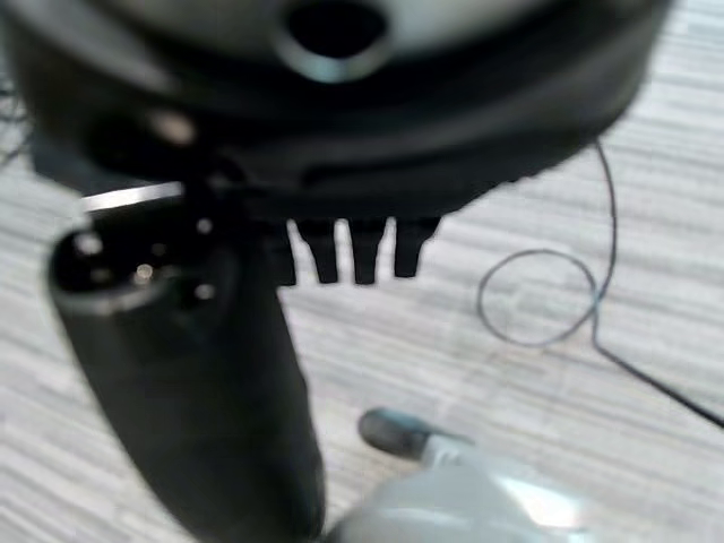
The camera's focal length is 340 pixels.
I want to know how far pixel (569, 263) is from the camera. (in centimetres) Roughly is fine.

61 cm

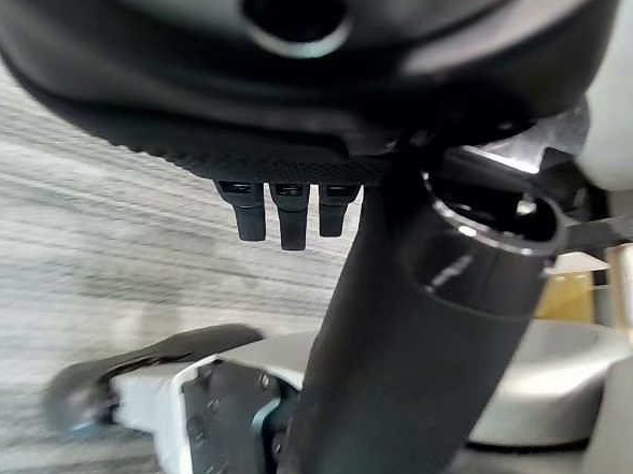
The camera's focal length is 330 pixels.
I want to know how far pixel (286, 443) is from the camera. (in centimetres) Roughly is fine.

10 cm

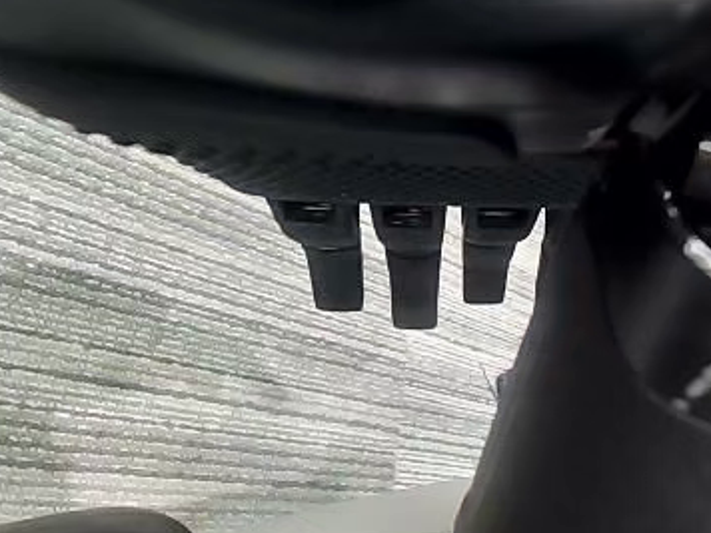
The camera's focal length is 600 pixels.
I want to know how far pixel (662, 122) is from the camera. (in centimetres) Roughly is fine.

6 cm

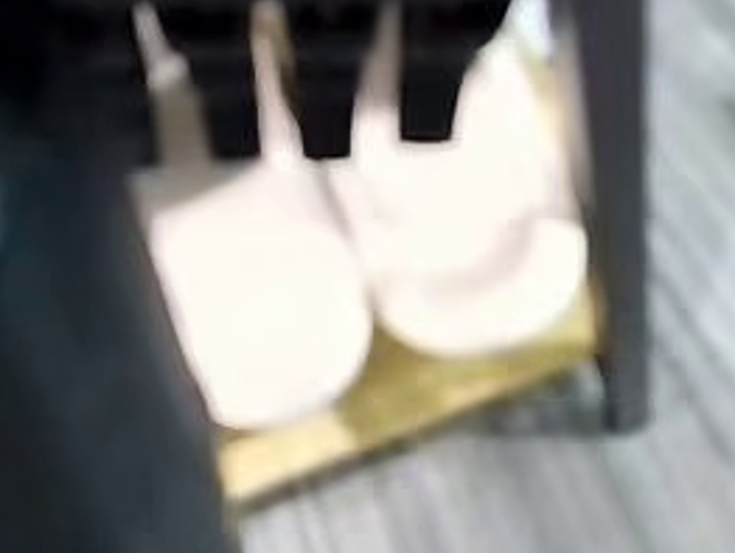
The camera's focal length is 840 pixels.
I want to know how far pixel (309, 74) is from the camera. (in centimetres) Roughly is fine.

11 cm

